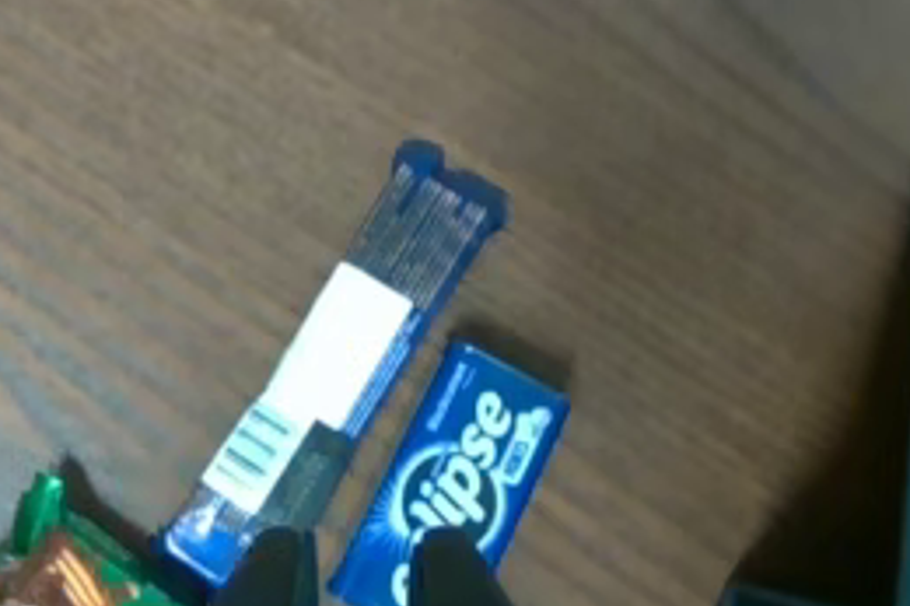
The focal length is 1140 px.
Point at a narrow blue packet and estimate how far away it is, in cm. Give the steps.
Location: (491, 415)
Endpoints: (392, 465), (514, 527)
Apparent size = √((514 − 392)² + (527 − 465)²) = 137 px
Real size ≈ 3.8 cm
Distance from the camera = focal length × real size ÷ apparent size = 1140 × 3.8 ÷ 137 = 31.6 cm
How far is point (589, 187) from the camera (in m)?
0.358
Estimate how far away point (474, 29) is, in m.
0.363
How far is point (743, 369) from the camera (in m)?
0.353
